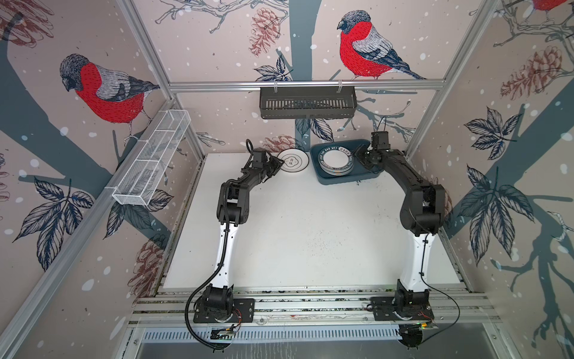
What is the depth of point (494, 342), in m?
0.696
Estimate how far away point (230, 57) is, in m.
0.888
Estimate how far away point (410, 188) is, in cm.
58.5
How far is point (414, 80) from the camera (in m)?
0.944
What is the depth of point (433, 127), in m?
1.073
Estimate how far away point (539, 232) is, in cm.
58.7
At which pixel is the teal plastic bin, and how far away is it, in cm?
(324, 177), 107.6 cm
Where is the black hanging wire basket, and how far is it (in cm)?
(293, 103), 107.5 cm
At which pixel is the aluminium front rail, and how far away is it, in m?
(274, 307), 0.757 m
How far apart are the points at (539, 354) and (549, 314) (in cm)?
13.9
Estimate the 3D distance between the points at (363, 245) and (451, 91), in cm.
75.6
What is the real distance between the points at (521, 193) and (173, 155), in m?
1.128
